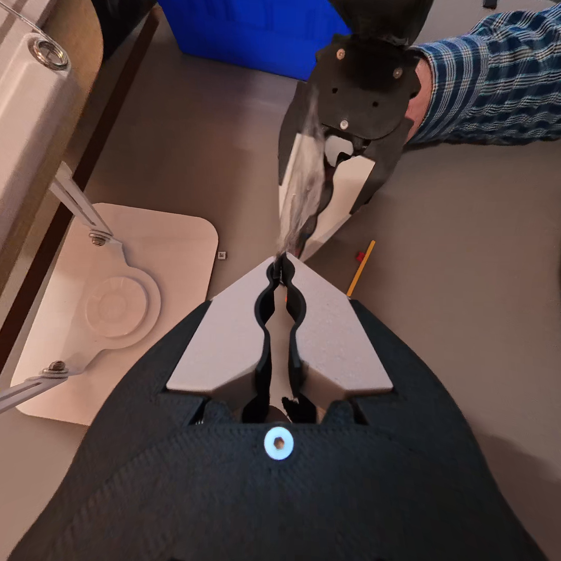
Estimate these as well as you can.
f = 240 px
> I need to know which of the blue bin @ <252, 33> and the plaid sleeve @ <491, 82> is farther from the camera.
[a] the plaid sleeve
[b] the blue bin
[b]
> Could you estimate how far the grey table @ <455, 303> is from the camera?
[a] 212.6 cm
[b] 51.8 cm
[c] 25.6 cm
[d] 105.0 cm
[c]
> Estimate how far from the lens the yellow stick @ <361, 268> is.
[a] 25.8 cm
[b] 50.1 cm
[a]
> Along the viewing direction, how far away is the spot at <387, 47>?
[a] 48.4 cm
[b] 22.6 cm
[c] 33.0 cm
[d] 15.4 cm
[d]
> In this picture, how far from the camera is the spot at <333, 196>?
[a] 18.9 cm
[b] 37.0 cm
[a]
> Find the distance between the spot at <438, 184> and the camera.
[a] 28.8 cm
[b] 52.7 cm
[a]
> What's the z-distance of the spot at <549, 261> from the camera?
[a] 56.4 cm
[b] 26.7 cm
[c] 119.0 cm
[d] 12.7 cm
[b]
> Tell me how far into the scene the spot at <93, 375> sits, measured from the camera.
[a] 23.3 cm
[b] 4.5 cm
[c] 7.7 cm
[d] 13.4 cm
[a]
